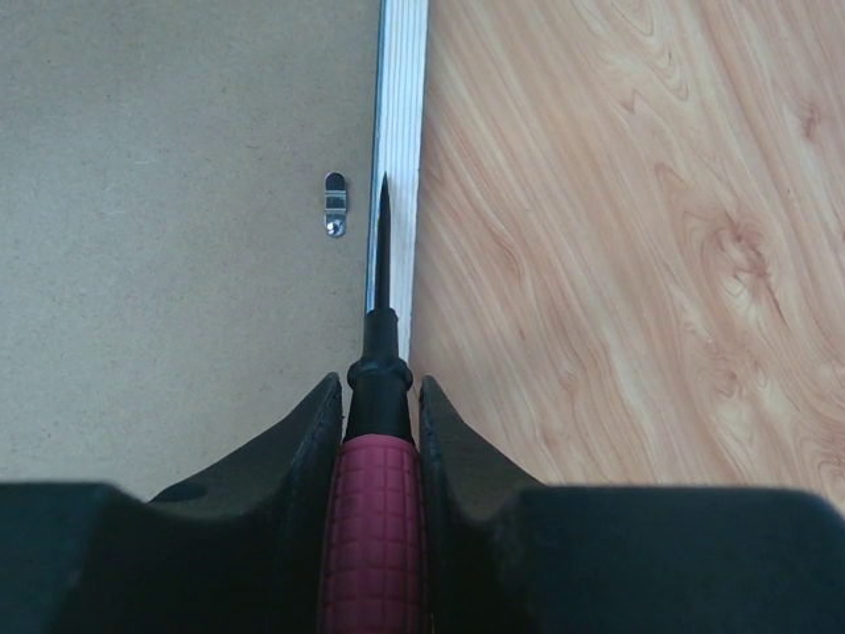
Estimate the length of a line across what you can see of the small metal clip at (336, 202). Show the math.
Real size: about 2.4 cm
Opposite edges: (336, 172), (336, 237)
Size in the image = 237 - 172 = 65 px
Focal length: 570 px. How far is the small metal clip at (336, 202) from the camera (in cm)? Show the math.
Depth = focal length * real size / size in the image = 570 * 2.4 / 65 = 21.0 cm
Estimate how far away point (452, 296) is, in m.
0.230
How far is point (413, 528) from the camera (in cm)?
10.5
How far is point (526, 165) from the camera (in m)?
0.235
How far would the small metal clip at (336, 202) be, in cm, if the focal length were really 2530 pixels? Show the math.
Depth = focal length * real size / size in the image = 2530 * 2.4 / 65 = 93.4 cm
